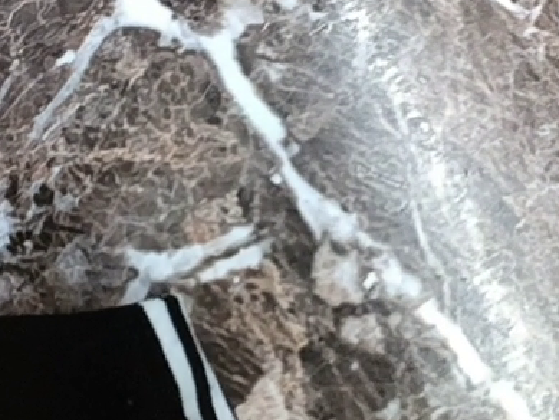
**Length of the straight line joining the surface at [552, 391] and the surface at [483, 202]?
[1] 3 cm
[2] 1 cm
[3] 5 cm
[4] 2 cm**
3

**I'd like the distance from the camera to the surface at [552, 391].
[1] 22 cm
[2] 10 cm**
2

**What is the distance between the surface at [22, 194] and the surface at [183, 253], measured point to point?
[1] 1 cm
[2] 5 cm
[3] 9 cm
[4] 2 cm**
2

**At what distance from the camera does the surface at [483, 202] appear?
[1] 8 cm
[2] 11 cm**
2

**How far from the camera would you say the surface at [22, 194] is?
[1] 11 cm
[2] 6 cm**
1

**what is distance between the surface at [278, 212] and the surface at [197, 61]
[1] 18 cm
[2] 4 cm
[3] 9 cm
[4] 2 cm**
2

